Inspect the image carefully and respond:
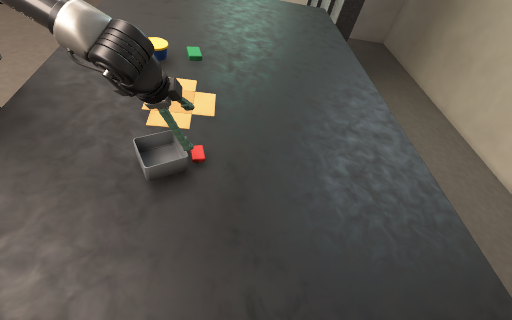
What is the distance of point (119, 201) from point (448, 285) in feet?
2.858

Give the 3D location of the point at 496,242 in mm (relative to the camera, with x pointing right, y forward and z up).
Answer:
(1673, 1842, -574)

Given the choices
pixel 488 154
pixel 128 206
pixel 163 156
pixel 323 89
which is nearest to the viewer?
pixel 128 206

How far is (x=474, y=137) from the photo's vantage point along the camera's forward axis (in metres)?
2.564

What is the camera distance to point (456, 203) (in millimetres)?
2029

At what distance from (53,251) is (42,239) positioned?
4.2cm

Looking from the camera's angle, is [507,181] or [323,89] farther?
[507,181]

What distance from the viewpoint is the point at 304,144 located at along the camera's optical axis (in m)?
0.950

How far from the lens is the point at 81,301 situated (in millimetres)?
519

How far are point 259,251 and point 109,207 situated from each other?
0.388 m

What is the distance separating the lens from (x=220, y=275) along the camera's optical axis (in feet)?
1.962

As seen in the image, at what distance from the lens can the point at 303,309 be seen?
0.581 m

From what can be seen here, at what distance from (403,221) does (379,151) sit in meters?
0.299

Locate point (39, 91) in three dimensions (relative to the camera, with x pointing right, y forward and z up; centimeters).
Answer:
(-72.7, 88.9, 23.0)

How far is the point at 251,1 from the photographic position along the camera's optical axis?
6.162 ft

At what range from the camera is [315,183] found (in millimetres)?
834

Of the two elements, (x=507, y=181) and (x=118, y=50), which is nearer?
(x=118, y=50)

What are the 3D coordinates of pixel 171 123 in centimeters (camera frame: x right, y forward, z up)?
(-18.0, 56.5, 7.8)

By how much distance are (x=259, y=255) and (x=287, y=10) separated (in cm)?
180.9

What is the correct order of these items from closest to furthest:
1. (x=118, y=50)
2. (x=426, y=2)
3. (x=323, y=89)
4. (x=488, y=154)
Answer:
(x=118, y=50), (x=323, y=89), (x=488, y=154), (x=426, y=2)

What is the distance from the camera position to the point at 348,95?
123.8 centimetres

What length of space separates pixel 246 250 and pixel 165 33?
3.847ft

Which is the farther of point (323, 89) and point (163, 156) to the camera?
point (323, 89)
